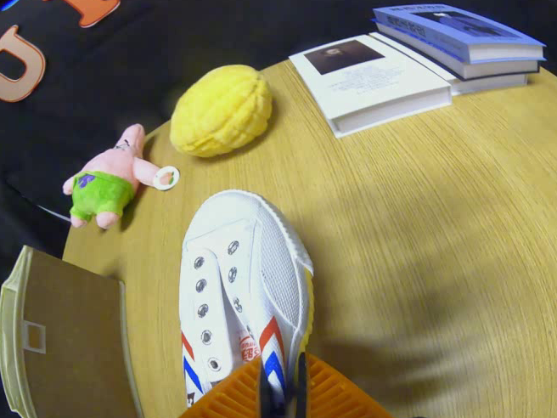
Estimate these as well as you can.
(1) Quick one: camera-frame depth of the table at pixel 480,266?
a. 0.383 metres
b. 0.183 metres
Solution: b
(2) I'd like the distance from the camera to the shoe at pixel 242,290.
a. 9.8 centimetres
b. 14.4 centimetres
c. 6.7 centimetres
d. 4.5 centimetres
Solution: b
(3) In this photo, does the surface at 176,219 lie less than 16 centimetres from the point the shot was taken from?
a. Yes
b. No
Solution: b
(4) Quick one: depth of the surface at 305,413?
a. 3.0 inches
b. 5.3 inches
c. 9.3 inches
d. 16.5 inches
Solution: a
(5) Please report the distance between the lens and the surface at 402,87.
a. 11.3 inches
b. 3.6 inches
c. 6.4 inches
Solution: a
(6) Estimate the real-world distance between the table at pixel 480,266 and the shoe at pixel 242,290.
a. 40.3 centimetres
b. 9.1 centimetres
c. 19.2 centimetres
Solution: c
